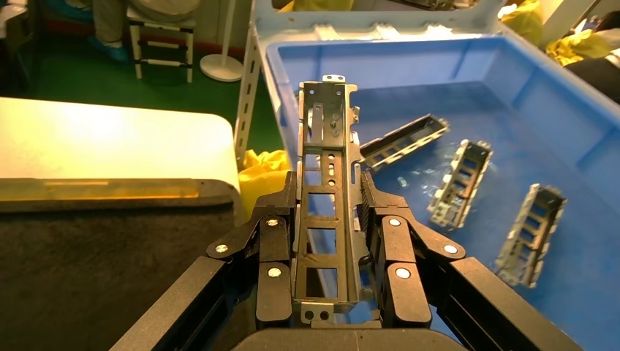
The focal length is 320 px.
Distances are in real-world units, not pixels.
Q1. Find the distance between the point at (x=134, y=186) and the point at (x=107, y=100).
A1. Around 65.3 inches, point to point.

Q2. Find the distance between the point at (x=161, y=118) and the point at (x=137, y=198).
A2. Around 10.0 inches, point to point.

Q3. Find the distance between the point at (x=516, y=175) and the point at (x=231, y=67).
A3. Around 91.4 inches, point to point.

